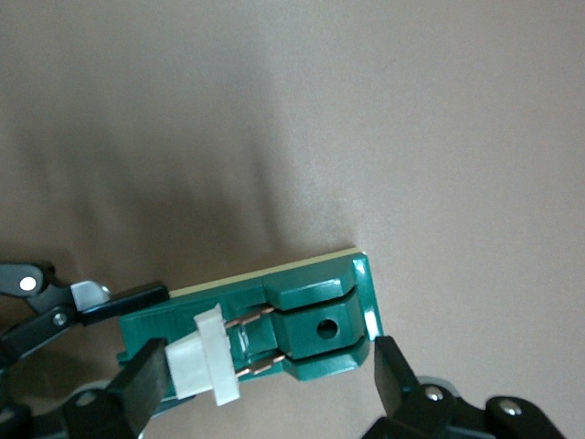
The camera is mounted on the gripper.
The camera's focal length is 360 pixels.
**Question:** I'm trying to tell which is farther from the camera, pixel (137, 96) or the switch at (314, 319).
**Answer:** pixel (137, 96)

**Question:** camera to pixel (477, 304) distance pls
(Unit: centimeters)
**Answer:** 20.4

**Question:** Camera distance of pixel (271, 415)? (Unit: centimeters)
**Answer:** 19.8

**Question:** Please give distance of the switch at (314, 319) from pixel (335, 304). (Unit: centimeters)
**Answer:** 1.1

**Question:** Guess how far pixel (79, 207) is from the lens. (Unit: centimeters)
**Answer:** 18.1

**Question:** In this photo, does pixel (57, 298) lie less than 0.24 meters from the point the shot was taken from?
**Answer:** yep

